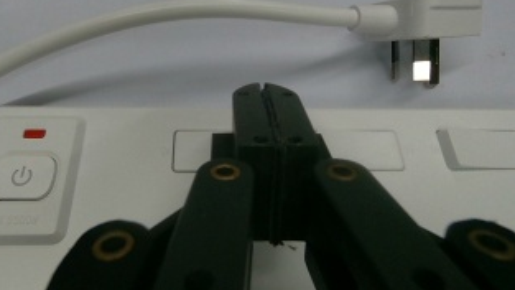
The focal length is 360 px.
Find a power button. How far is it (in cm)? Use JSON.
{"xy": [23, 178], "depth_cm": 10.4}
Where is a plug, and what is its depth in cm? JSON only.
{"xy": [422, 18], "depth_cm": 13.3}
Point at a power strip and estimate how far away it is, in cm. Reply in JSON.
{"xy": [76, 168], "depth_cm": 10.8}
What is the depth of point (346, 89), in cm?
15.6
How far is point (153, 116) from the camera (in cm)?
11.8
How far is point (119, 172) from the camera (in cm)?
10.9
